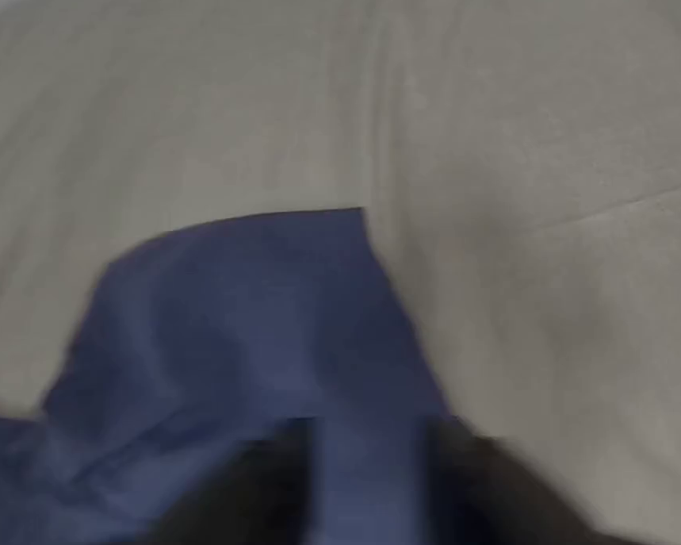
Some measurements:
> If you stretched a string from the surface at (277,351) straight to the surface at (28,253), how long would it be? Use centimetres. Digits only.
21.8
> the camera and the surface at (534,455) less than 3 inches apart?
no
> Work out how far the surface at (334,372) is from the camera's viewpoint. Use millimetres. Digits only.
187
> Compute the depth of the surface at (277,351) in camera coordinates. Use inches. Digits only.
7.5
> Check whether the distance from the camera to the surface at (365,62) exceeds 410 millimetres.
no
